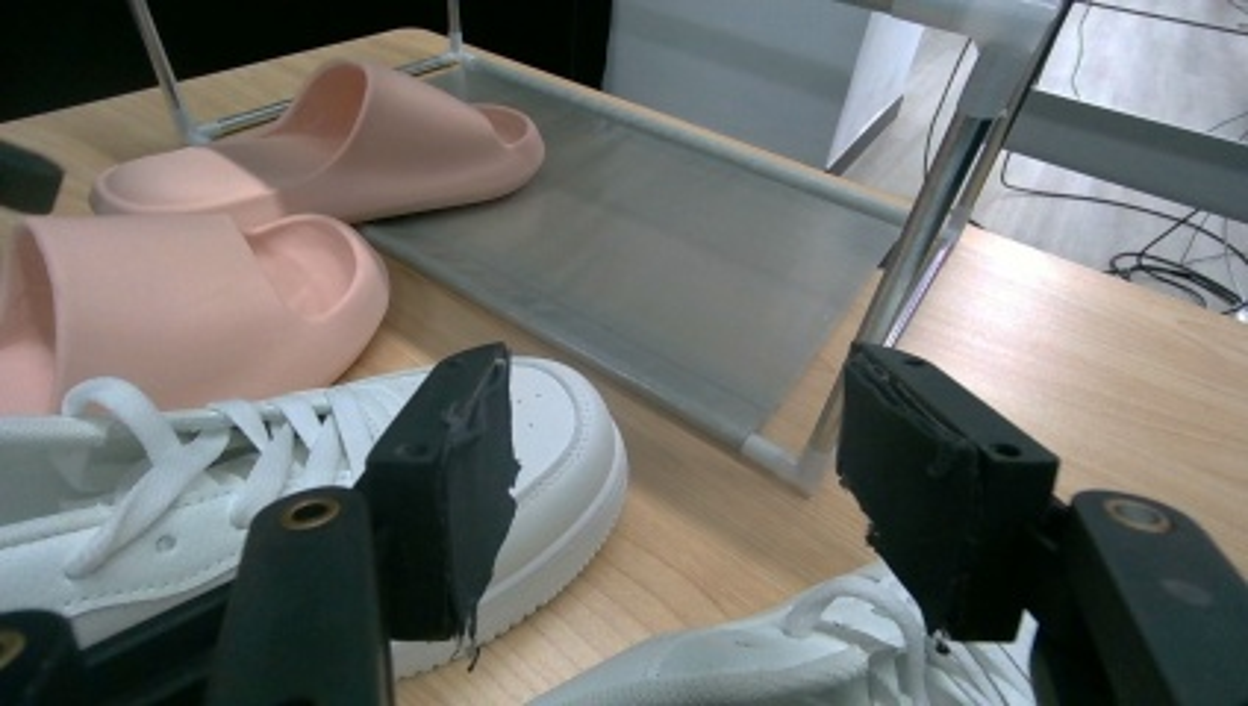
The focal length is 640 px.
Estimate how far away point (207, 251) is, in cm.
26.5
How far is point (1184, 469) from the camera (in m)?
0.303
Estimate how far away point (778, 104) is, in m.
1.722
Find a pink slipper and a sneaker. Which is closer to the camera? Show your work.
Pink slipper: at (378, 148), depth ≈ 36.6 cm
Sneaker: at (128, 501), depth ≈ 13.8 cm
Depths: 13.8 < 36.6
Closer: sneaker
